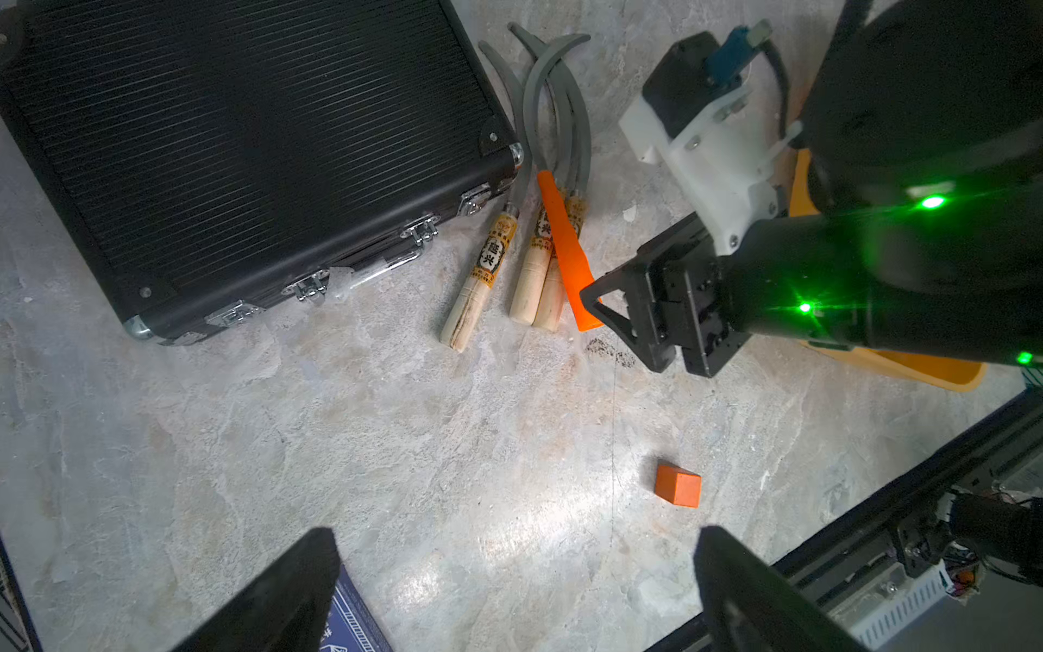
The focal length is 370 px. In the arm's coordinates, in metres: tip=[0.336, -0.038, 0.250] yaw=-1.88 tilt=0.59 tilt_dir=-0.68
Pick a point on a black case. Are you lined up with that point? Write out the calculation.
Black case: at (243, 148)
Spot straight below the gripper: (451, 414)
Offset right in the picture ≈ -0.144 m
Offset up in the picture ≈ 0.181 m
Picture right, in the arm's axes = (cos(yaw), sin(yaw)) = (cos(-1.88), sin(-1.88)) = (-0.304, -0.953)
Picture up, in the arm's axes = (-sin(yaw), cos(yaw)) = (0.953, -0.304)
Move = offset right × picture right + offset up × picture up = -0.144 × (-0.304, -0.953) + 0.181 × (0.953, -0.304) = (0.216, 0.082) m
New position = tip + move = (0.336, -0.038) + (0.216, 0.082) = (0.552, 0.044) m
Length of the move = √(0.216² + 0.082²) = 0.231 m
Lined up (within 0.02 m)? 0.231 ≥ 0.02, so no
